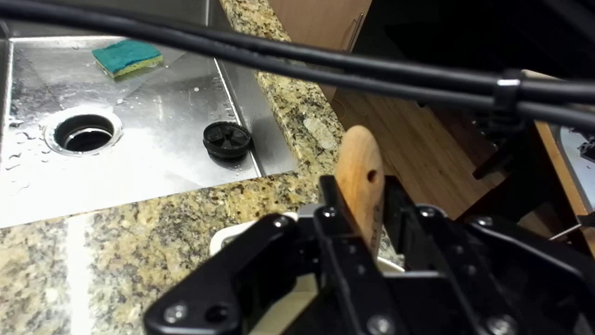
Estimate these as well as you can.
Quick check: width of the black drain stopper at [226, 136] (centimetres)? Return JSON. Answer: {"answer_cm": 8.4}
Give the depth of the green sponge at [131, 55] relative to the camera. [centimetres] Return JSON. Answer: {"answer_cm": 69.5}
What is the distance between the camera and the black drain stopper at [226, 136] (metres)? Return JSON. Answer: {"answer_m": 0.621}
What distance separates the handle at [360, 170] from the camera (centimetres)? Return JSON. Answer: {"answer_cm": 15.5}
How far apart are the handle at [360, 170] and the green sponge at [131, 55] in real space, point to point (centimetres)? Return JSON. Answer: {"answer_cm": 69.5}
